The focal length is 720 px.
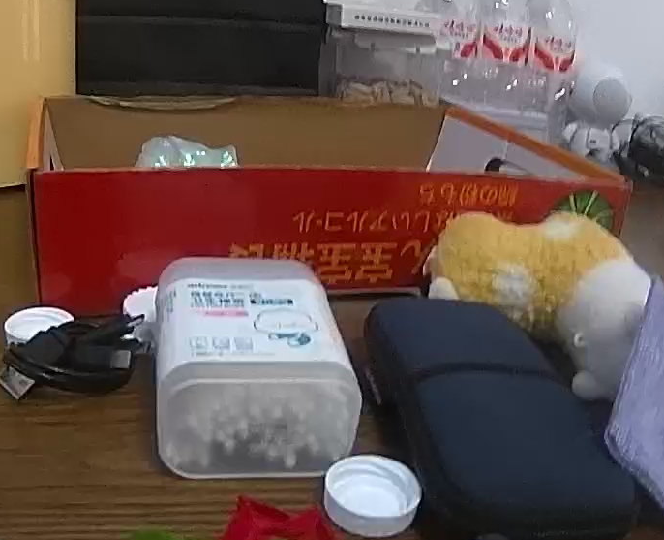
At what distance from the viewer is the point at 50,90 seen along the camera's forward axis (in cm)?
51.0

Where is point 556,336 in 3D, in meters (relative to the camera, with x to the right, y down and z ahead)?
(0.106, 0.029, 0.329)

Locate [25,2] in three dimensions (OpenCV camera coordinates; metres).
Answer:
(-0.215, -0.202, 0.470)

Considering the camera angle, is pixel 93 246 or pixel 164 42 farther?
pixel 164 42

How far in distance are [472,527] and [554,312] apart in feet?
0.518

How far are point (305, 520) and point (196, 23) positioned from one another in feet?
1.888

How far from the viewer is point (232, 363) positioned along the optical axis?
0.216 metres

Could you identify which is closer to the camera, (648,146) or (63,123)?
(63,123)

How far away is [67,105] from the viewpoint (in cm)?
48.9

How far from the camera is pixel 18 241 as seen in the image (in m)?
0.409

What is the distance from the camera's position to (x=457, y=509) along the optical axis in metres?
0.196

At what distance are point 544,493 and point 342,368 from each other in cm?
7.3

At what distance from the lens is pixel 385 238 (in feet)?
1.175

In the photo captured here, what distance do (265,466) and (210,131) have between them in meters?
0.361

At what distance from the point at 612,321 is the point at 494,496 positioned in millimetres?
135

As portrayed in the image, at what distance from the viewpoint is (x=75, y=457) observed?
227mm

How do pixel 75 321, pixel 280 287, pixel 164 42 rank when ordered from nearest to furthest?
pixel 280 287
pixel 75 321
pixel 164 42

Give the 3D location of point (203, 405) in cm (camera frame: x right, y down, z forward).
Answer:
(-3.8, 4.1, 21.3)

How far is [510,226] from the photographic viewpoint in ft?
1.146

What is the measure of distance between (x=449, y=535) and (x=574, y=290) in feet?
0.517

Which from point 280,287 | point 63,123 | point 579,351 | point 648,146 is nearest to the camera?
point 280,287

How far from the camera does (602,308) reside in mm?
306
